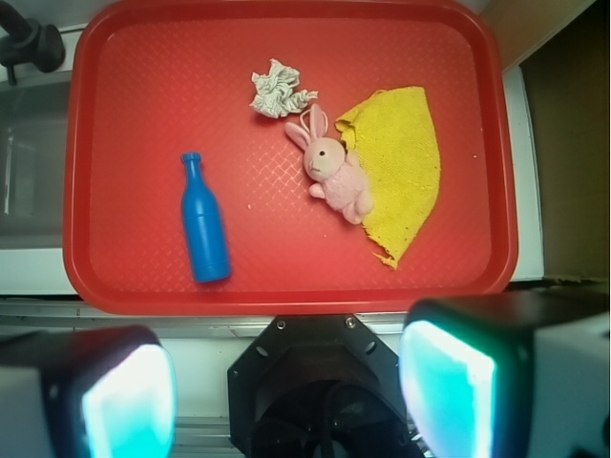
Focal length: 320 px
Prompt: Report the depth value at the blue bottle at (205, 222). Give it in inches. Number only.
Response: 10.1

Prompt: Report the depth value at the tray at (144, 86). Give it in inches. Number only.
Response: 11.3

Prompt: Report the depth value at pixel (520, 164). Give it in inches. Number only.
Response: 11.7

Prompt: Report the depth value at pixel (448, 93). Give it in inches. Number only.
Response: 11.7

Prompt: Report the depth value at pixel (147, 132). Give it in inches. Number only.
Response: 11.3

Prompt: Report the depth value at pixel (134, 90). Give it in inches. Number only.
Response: 11.3

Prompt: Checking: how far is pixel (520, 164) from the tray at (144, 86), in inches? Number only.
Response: 14.7

